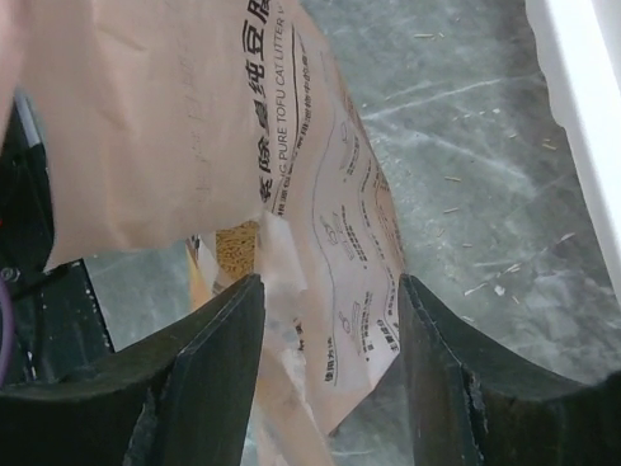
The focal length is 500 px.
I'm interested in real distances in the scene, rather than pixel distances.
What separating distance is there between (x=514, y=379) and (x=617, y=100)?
0.657 ft

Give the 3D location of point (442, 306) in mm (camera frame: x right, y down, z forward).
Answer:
(31, 17, 114)

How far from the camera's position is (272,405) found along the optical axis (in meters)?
0.17

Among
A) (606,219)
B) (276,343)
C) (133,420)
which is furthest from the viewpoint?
(606,219)

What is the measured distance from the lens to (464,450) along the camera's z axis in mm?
64

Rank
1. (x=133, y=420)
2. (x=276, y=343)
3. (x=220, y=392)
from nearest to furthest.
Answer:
(x=133, y=420)
(x=220, y=392)
(x=276, y=343)

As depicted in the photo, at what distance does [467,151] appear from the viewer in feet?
1.12

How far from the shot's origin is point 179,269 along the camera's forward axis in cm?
37.2

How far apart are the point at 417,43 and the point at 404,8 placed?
3.4cm

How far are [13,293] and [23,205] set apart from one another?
70 millimetres

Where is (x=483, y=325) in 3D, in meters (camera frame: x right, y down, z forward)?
(0.110, 0.059, 0.312)

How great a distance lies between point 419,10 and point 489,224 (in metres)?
0.18

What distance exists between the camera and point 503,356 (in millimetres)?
87

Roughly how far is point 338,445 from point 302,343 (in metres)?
0.16

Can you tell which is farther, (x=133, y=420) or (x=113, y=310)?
(x=113, y=310)

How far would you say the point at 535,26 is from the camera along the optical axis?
0.26m

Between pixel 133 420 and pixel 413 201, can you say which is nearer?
pixel 133 420

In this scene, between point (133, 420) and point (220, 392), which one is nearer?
point (133, 420)

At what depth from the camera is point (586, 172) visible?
0.22 meters

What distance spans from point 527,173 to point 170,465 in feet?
1.03

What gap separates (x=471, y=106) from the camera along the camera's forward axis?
35.0 cm

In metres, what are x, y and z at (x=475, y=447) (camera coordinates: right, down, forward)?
(0.020, 0.027, 0.061)

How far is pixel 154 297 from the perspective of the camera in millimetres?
371
